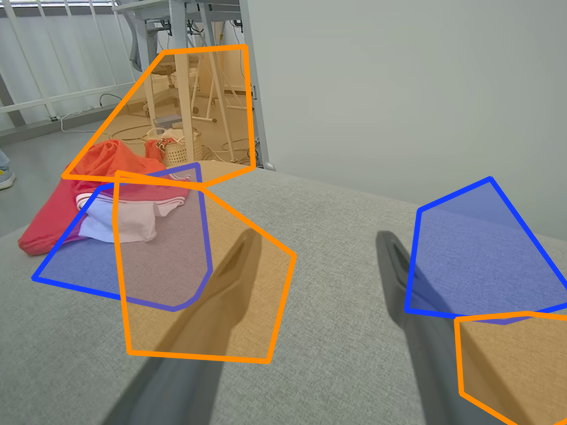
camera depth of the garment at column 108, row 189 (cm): 41.1
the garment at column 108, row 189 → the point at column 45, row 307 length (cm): 17.2
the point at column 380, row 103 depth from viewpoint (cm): 55.4
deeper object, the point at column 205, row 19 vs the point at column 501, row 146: point at column 205, row 19
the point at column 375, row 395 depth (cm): 17.5
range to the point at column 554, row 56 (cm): 35.5
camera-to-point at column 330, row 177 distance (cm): 72.6
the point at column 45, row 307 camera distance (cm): 29.0
